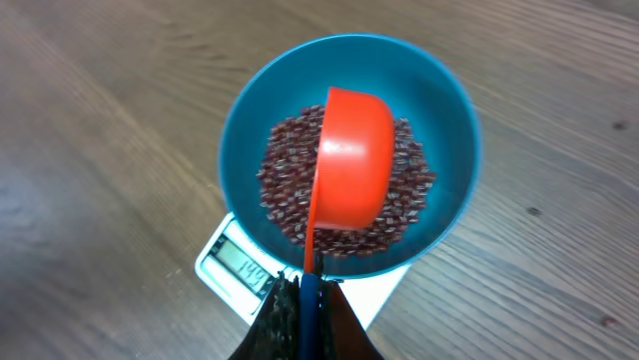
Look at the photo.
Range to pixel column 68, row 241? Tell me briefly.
That's 0.345 m.
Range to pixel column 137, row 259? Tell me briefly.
That's 0.324 m.
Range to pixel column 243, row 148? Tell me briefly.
That's 0.246 m.
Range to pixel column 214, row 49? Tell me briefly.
That's 0.387 m.
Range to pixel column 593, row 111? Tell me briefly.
That's 0.287 m.
